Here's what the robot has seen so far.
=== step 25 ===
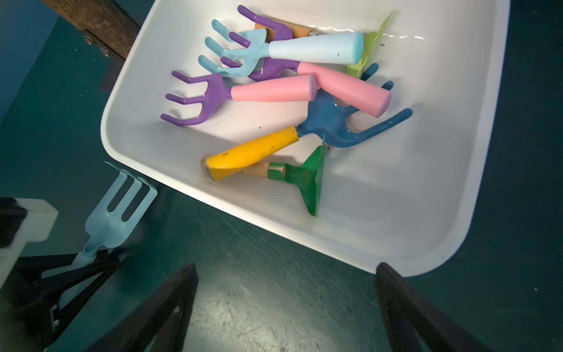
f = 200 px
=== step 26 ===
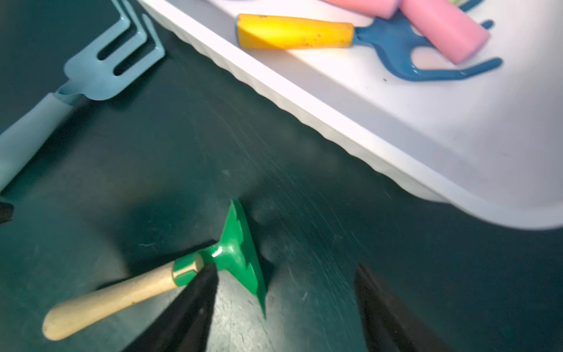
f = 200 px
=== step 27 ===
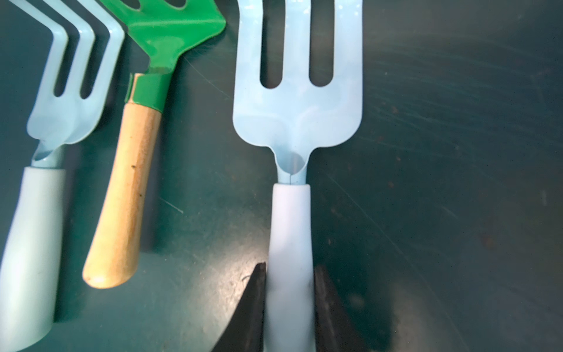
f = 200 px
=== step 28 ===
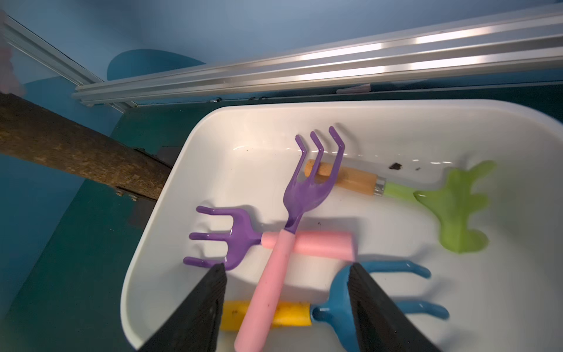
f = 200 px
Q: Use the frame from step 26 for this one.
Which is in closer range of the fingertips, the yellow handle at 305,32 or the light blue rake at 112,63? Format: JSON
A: {"result": "yellow handle"}
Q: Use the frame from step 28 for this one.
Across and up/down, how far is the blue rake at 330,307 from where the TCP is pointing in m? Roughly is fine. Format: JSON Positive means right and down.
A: {"right_m": 0.05, "down_m": 0.10}
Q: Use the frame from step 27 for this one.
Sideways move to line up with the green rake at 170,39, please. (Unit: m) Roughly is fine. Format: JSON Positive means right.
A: {"right_m": -0.07}
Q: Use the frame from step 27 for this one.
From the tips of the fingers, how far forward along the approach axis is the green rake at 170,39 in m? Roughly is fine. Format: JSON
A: {"result_m": 0.08}
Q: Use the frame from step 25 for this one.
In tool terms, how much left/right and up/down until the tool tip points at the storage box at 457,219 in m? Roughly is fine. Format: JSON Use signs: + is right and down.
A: {"right_m": 0.11, "down_m": 0.00}
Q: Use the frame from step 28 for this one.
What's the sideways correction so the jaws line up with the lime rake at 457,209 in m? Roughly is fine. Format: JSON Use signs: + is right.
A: {"right_m": 0.16}
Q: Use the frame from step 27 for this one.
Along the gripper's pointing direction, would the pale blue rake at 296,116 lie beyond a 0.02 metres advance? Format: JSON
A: {"result": true}
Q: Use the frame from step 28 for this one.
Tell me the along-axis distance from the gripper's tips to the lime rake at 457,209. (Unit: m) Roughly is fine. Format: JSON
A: {"result_m": 0.09}
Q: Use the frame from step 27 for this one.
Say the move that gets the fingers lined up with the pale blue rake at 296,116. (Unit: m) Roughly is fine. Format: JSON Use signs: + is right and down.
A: {"right_m": 0.01, "down_m": -0.07}
